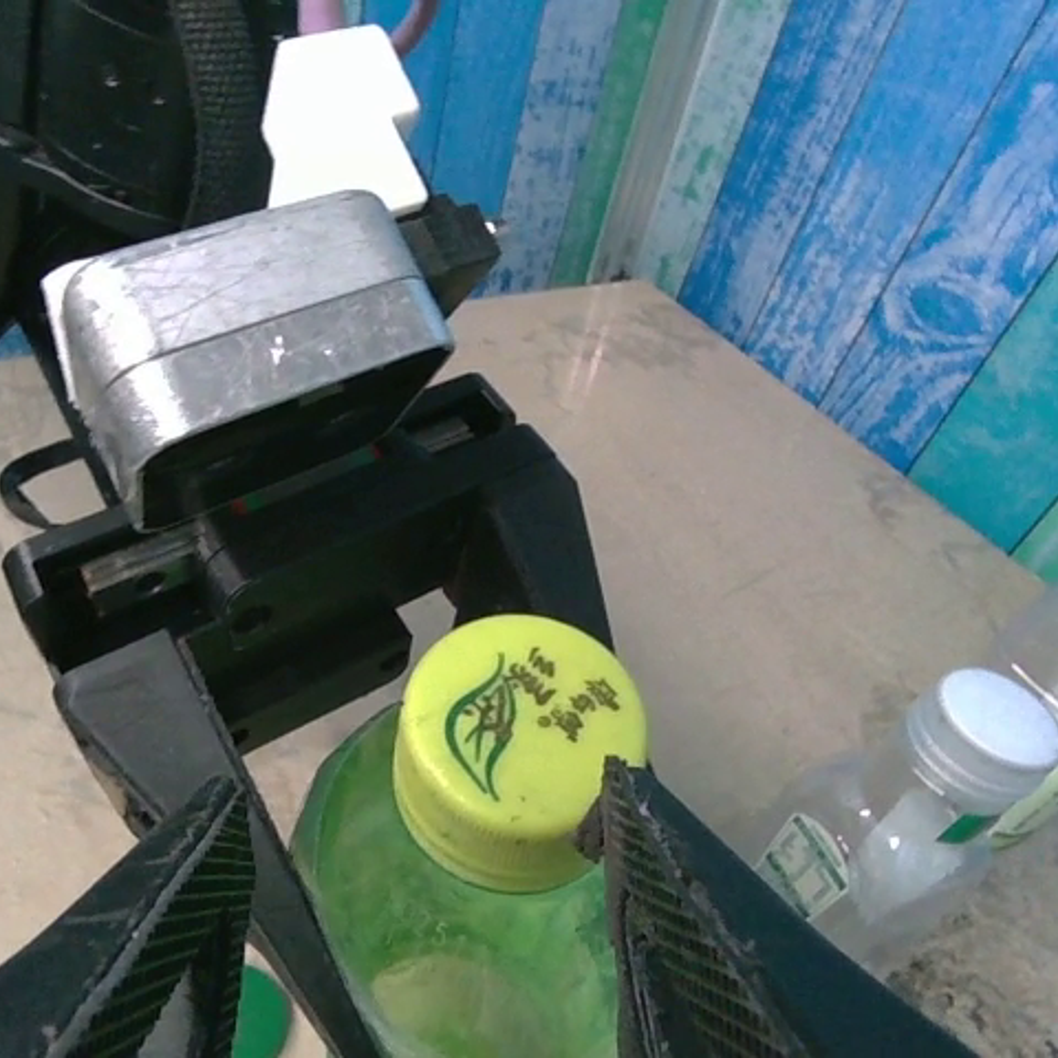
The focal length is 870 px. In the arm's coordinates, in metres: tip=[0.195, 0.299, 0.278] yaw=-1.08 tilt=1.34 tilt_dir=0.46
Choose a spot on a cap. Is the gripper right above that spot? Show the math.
Cap: at (516, 746)
Going straight down, the gripper lands at: (423, 818)
Offset right in the picture ≈ 0.010 m
Offset up in the picture ≈ 0.006 m
Picture right, in the arm's axes = (cos(yaw), sin(yaw)) = (cos(-1.08), sin(-1.08)) = (0.471, -0.882)
Picture up, in the arm's axes = (-sin(yaw), cos(yaw)) = (0.882, 0.471)
Move = offset right × picture right + offset up × picture up = 0.010 × (0.471, -0.882) + 0.006 × (0.882, 0.471) = (0.010, -0.006) m
Goal = tip + move = (0.195, 0.299) + (0.010, -0.006) = (0.205, 0.293) m
Length of the move = √(0.010² + (-0.006)²) = 0.012 m
Lined up (within 0.02 m)? 0.012 < 0.02, so yes
